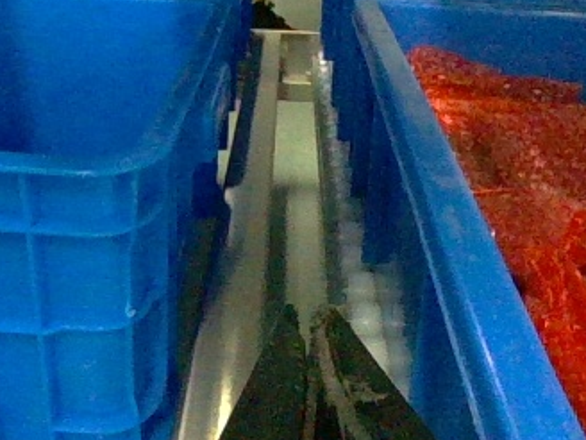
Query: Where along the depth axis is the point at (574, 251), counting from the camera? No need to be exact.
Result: Around 15 in.
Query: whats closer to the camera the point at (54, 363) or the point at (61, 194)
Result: The point at (61, 194).
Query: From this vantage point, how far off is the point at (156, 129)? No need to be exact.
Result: Around 12 in.
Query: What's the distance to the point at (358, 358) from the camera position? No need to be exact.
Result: Around 3 in.
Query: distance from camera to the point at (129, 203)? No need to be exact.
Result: Around 11 in.
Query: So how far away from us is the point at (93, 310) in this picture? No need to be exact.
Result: Around 12 in.
